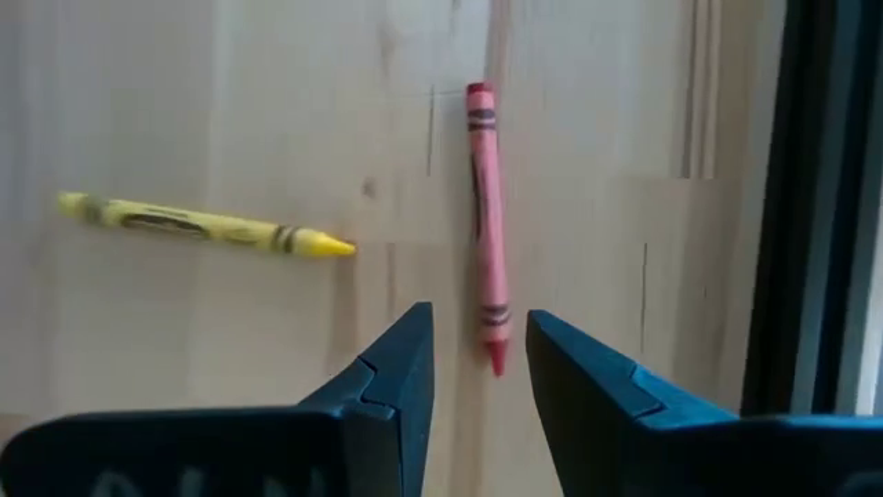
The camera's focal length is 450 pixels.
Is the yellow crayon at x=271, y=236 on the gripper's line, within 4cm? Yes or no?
no

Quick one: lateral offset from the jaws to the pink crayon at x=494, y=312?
That's 0.5cm to the right.

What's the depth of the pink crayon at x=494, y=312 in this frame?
Approximately 14.9cm.

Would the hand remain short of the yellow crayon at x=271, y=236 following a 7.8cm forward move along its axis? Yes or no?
no

